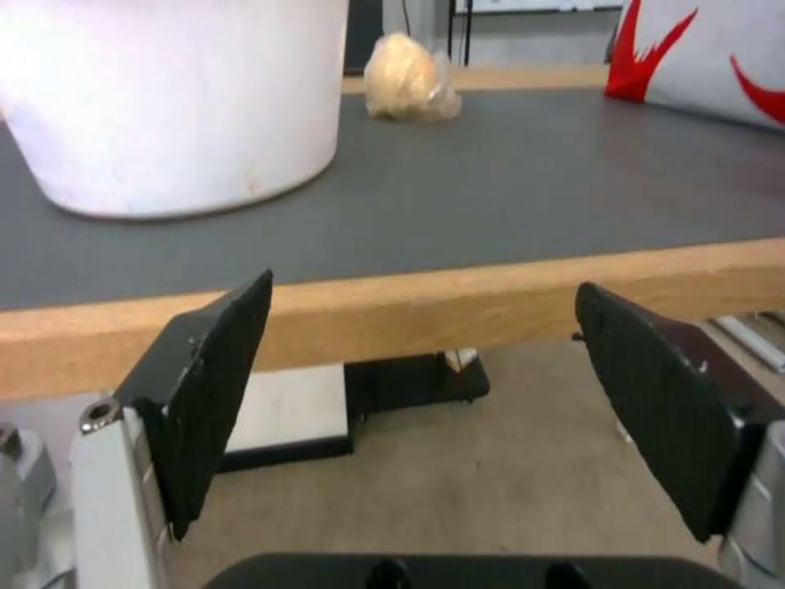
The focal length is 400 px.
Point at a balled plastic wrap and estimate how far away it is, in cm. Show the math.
Pixel: (407, 80)
Edge pixels: (365, 76), (449, 76)
Span in pixels = 449 - 365 = 84 px
Physical span ≈ 8.5 cm
Distance from the camera = focal length * physical span / span in pixels = 400 * 8.5 / 84 = 40.5 cm
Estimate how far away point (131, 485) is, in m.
0.07
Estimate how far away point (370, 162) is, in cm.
31.3
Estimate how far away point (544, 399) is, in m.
1.30
